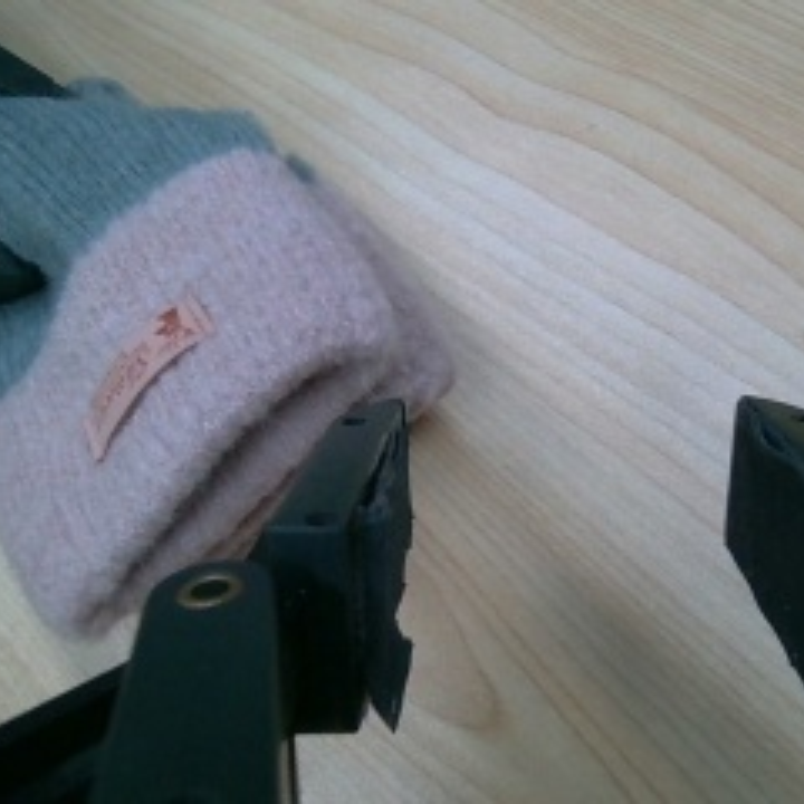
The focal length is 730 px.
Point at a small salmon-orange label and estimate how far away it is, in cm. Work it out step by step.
Pixel: (182, 326)
Endpoints: (88, 429), (196, 305)
Apparent size = sqrt((196 - 88)^2 + (429 - 305)^2) = 164 px
Physical size: about 2.9 cm
Distance from the camera = focal length * physical size / apparent size = 730 * 2.9 / 164 = 12.9 cm
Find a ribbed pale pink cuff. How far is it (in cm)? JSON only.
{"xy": [323, 343], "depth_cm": 12.8}
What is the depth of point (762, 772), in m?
0.127
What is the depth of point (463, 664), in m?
0.137
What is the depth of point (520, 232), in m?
0.174
